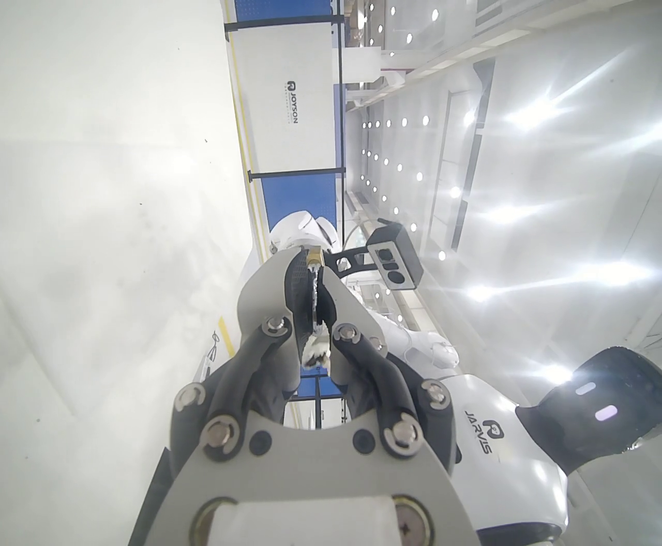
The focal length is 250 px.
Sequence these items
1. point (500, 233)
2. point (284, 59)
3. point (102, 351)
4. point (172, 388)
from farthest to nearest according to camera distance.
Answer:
point (500, 233) → point (284, 59) → point (172, 388) → point (102, 351)

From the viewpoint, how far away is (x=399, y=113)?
608.4 centimetres

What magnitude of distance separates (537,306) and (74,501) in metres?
4.884

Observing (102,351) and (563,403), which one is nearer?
(102,351)

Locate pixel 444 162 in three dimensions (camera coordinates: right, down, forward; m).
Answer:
(2.631, -2.370, 5.188)

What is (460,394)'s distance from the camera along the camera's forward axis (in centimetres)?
47.3

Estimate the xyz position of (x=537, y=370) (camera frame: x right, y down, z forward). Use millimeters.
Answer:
(3240, 1469, 3517)

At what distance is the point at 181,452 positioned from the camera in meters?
0.063

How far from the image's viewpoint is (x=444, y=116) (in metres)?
4.917

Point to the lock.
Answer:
(314, 256)

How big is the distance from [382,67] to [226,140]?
5.966 metres

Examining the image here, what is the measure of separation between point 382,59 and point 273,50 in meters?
3.463

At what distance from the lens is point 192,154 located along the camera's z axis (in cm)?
38.4

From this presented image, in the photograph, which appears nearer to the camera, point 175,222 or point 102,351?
point 102,351

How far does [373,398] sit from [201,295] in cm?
40.3

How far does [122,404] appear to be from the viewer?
0.230 m

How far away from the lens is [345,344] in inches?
3.62

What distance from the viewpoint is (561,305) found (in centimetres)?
325.7
